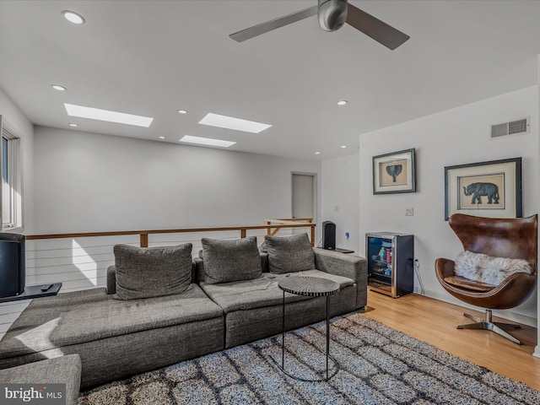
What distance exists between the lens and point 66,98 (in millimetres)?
3002

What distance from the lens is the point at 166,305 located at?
7.34 feet

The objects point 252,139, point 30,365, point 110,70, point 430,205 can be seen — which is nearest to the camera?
point 30,365

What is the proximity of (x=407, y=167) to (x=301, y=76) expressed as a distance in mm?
2158

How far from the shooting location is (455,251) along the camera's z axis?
3244mm

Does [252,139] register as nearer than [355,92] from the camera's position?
No

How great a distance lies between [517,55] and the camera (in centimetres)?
214

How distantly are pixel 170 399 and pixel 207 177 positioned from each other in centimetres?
435

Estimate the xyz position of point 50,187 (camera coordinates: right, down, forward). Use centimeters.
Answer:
(-340, -23, 423)

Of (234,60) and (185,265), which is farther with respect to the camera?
(185,265)

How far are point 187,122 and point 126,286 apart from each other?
2429mm

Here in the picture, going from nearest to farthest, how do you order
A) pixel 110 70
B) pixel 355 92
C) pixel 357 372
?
pixel 357 372 < pixel 110 70 < pixel 355 92

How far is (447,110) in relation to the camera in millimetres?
3336

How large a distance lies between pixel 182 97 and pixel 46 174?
2.85 meters

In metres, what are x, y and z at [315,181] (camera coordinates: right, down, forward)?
(1.19, -0.54, 7.07)

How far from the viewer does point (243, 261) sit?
116 inches

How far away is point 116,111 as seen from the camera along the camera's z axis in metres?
3.48

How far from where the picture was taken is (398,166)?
3.89 m

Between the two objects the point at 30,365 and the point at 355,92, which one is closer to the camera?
the point at 30,365

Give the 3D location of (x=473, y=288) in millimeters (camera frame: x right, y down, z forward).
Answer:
(1903, 800, 2551)

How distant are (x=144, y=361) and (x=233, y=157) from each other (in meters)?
4.51

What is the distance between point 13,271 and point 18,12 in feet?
5.16

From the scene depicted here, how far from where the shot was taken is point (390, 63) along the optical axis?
7.46ft
